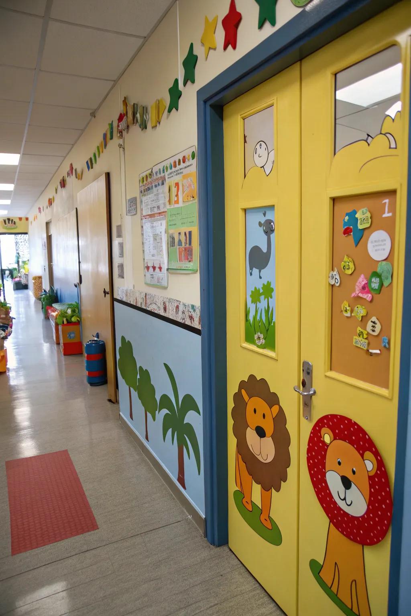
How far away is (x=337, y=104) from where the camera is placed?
53.1 inches

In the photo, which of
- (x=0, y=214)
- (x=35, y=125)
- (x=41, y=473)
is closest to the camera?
(x=41, y=473)

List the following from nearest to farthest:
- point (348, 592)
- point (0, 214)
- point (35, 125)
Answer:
1. point (348, 592)
2. point (35, 125)
3. point (0, 214)

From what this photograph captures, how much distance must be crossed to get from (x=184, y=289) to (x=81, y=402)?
2.49m

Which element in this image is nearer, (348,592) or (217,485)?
(348,592)

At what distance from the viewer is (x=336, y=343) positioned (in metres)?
1.43

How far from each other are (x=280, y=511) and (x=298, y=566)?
0.67ft

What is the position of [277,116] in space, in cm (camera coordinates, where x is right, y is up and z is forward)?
(27, 72, 160)

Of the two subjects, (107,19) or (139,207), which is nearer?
(107,19)

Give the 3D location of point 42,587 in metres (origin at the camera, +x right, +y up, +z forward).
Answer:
(-0.75, -1.28, 1.96)

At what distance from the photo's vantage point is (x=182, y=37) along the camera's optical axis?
84.7 inches

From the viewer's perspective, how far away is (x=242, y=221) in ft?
6.17

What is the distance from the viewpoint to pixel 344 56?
130 centimetres

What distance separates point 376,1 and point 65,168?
591 cm

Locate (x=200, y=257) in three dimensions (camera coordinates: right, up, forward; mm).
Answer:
(-24, 242, 2053)

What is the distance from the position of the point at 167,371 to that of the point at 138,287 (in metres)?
0.78

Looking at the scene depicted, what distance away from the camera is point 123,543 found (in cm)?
224

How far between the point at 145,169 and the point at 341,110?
1.69m

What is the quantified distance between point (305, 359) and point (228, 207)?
81cm

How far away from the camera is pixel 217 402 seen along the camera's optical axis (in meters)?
2.10

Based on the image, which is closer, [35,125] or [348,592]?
[348,592]

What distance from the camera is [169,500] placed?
2600mm

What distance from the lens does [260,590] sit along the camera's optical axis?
1912mm
